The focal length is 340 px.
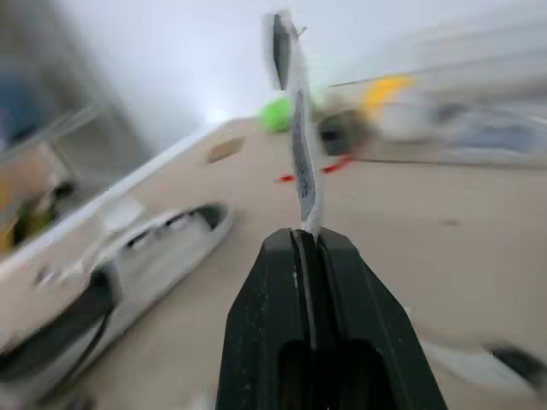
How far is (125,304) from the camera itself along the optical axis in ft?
1.02

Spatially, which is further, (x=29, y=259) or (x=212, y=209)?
(x=29, y=259)

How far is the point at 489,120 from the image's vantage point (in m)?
0.33

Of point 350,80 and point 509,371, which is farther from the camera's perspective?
point 350,80

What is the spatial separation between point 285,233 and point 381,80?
0.38 m

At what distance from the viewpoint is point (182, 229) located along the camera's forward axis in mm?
356

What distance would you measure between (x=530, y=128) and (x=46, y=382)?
17.88 inches

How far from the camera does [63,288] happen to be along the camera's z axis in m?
0.48

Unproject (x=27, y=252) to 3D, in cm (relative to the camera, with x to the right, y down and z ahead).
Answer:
(-51.0, 9.9, 69.8)

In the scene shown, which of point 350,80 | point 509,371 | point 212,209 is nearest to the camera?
point 509,371

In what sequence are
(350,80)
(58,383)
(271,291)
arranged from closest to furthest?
(271,291), (58,383), (350,80)

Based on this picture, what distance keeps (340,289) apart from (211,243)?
0.32 meters

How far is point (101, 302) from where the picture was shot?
304mm

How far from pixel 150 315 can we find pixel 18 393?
0.356 ft

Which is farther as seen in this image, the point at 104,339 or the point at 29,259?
the point at 29,259

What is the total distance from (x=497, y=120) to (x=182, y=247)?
333 millimetres

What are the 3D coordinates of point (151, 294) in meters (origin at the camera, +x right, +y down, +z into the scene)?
(-0.117, 0.086, 0.324)

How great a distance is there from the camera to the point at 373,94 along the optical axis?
0.41 m

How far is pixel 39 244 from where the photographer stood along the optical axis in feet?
2.33

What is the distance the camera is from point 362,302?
6.3 centimetres

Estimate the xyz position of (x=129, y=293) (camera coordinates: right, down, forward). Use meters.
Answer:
(-0.133, 0.082, 0.313)

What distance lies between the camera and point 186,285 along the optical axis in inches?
13.57

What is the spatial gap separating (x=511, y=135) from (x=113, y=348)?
411mm
